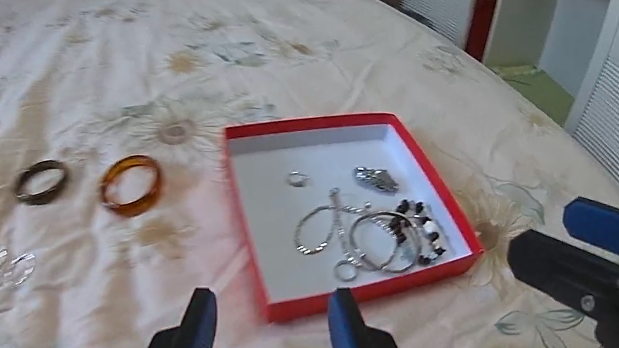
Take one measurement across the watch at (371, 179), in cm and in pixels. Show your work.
Real size ≈ 5.0 cm
Edges: (353, 176), (397, 183)
Apparent size = √((397 − 353)² + (183 − 176)²) = 45 px
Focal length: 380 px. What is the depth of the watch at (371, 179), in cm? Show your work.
Depth = focal length × real size ÷ apparent size = 380 × 5.0 ÷ 45 = 42.2 cm
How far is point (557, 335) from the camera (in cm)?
26.1
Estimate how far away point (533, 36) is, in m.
1.372
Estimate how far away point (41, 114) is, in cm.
49.7
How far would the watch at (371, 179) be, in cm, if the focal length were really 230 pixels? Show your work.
Depth = focal length × real size ÷ apparent size = 230 × 5.0 ÷ 45 = 25.6 cm
